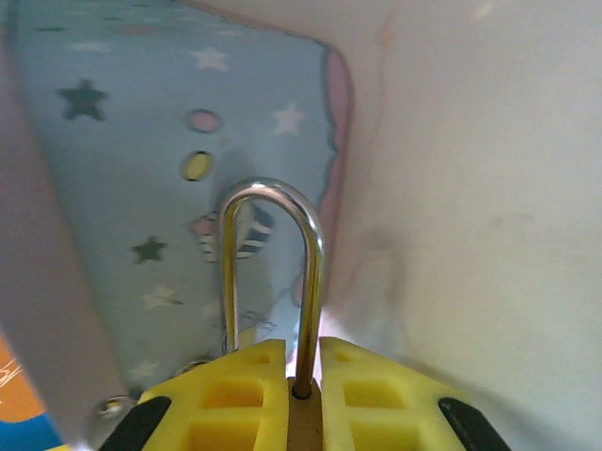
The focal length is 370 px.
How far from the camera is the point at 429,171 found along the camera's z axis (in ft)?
0.220

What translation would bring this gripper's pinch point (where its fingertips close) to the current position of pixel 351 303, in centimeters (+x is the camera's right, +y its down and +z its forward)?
(1.3, -1.2, 0.9)

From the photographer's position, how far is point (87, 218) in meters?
0.069

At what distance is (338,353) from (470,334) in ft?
0.093

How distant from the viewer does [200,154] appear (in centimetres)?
7.3

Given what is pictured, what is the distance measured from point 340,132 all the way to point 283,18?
34 millimetres

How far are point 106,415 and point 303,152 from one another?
78mm

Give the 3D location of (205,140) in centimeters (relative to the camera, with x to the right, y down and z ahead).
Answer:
(-1.8, -1.7, 7.3)

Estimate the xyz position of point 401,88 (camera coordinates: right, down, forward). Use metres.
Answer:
(0.019, -0.025, 0.068)

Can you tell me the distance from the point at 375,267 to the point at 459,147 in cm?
3.7

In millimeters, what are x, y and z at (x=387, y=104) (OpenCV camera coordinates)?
(17, -24, 72)

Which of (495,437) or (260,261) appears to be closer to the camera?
(495,437)

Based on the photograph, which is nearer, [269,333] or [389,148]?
[389,148]

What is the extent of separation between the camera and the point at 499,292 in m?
0.061

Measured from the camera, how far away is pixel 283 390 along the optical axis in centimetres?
6.9

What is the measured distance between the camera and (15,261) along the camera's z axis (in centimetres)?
6.4

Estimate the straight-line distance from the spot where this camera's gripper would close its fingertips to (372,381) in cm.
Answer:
2.6

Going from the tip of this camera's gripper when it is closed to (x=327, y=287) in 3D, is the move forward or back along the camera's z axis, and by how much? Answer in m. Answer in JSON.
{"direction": "forward", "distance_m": 0.019}

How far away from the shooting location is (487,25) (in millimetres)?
51

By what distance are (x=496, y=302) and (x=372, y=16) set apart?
0.184 ft

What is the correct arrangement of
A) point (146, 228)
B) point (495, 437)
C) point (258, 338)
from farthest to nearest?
point (258, 338) → point (146, 228) → point (495, 437)

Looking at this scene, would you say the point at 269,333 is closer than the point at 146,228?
No

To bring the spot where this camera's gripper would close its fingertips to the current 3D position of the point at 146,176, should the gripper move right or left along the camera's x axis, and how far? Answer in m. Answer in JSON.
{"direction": "left", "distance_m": 0.031}

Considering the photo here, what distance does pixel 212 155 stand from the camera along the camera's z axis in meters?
0.075

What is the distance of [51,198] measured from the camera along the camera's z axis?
0.212 feet

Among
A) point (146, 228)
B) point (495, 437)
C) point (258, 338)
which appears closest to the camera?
point (495, 437)

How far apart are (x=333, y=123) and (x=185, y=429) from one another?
0.066m
